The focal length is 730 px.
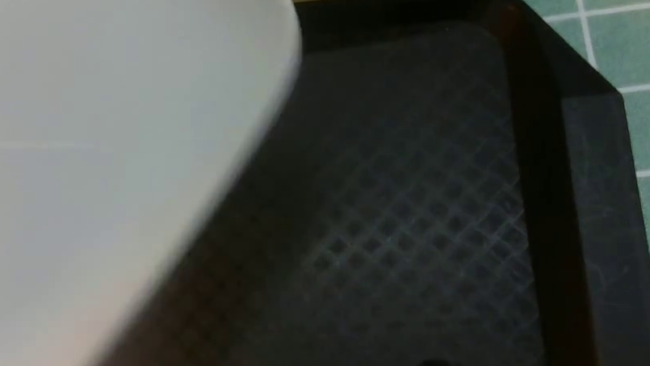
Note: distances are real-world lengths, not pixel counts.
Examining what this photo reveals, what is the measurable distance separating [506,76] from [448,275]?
0.098m

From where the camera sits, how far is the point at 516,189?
33.1 cm

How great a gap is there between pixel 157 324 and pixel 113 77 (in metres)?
0.137

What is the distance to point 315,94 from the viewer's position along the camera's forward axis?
35.2cm

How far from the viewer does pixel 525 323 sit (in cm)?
31.3

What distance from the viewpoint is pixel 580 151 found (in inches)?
11.98

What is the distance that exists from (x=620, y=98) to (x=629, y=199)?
0.141ft

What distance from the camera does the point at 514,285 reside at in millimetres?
318

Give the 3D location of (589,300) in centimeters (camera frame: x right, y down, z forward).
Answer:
(10.2, 4.6, 28.5)

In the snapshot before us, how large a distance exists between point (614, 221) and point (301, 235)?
130mm

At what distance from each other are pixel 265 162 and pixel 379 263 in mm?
72

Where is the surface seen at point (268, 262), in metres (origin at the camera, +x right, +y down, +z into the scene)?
(-0.025, 0.036, 0.328)

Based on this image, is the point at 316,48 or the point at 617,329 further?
the point at 316,48

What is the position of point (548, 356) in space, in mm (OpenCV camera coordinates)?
(94, 73, 308)

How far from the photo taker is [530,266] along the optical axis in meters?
0.321

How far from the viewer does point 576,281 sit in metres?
0.292

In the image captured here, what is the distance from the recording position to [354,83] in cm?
35.2

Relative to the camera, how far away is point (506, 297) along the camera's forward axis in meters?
0.317
